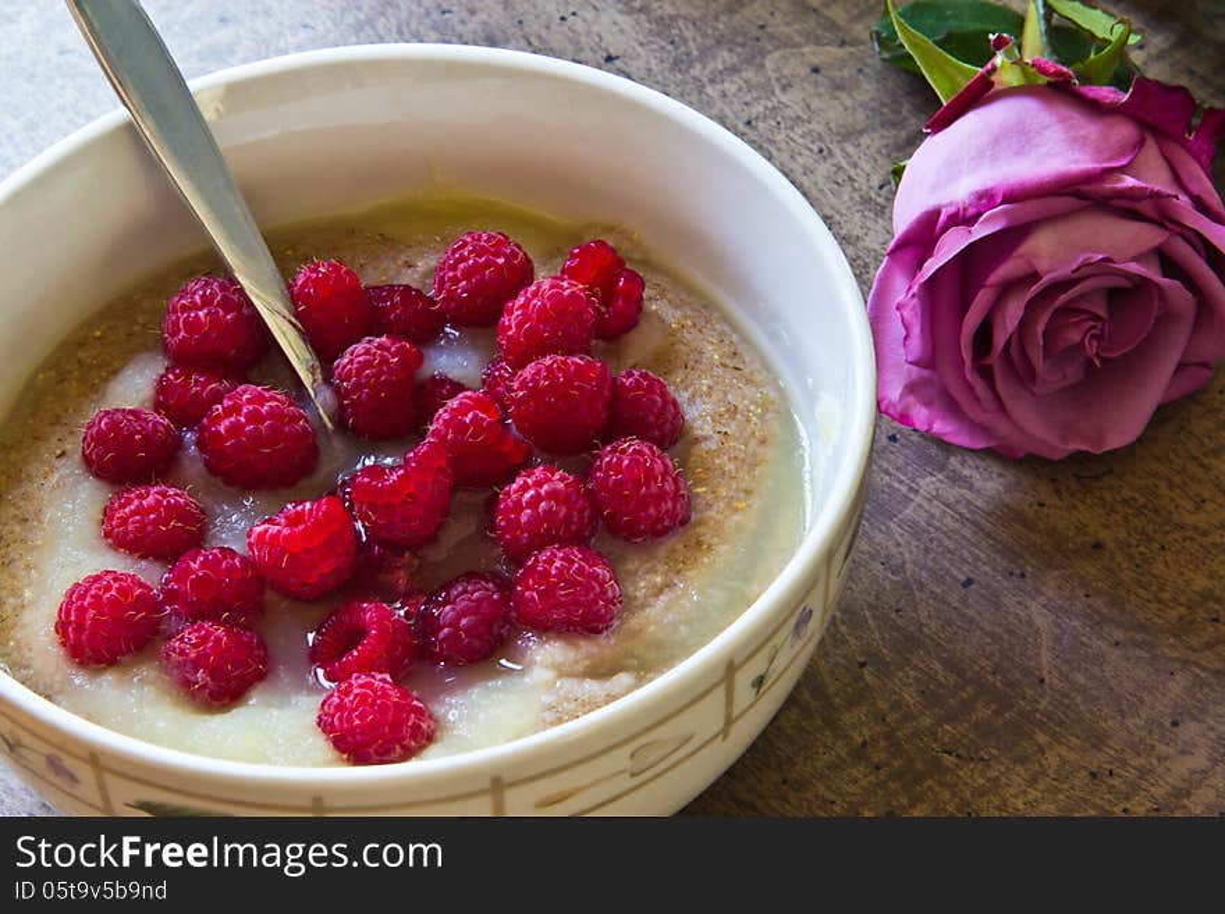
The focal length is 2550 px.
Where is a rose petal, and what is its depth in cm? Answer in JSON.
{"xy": [1014, 153], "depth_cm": 44.0}
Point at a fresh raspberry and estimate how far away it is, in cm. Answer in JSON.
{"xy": [258, 440], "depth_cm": 41.1}
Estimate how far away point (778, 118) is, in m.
0.516
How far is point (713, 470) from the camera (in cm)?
42.0
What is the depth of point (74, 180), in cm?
43.8
